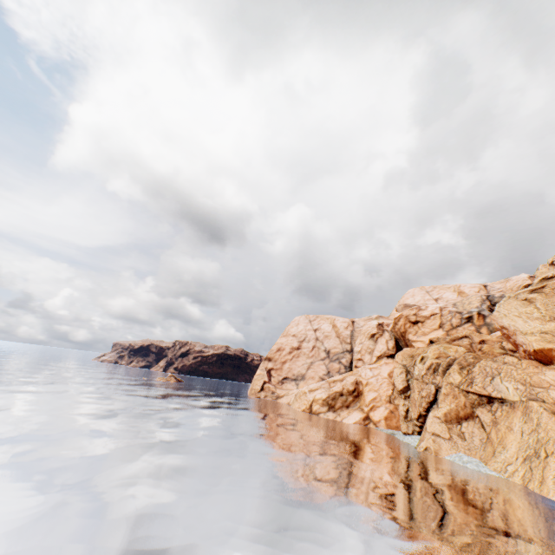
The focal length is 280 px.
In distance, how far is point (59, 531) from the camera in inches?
453

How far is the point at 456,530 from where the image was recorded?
16.0m

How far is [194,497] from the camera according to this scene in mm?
15773

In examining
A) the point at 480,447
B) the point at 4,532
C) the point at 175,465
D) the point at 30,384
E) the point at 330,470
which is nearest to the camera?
the point at 4,532

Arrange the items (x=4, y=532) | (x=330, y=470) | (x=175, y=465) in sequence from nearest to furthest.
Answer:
(x=4, y=532) → (x=175, y=465) → (x=330, y=470)

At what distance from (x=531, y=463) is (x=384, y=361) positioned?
116 ft

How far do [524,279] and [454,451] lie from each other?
50057 mm

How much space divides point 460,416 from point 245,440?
28468 mm

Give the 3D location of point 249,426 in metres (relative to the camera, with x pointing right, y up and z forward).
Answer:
(-3.72, -19.65, 36.66)

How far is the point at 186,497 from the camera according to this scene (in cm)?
1566

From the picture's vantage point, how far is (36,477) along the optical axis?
15586mm

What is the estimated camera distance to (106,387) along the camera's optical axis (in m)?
55.2

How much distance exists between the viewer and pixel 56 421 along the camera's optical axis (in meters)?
26.9

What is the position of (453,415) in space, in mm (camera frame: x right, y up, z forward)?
(23311, -18271, 36656)

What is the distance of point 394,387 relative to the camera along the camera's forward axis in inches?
2066

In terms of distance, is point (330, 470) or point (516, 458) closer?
point (330, 470)

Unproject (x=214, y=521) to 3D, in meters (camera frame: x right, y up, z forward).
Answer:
(-3.09, -12.00, 13.64)

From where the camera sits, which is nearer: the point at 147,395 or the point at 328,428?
the point at 328,428

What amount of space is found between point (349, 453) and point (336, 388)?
1140 inches

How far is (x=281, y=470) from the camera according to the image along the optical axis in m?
21.9

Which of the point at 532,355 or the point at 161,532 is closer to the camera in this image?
the point at 161,532

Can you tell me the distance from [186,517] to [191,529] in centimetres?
110

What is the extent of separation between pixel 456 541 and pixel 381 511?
3874 millimetres
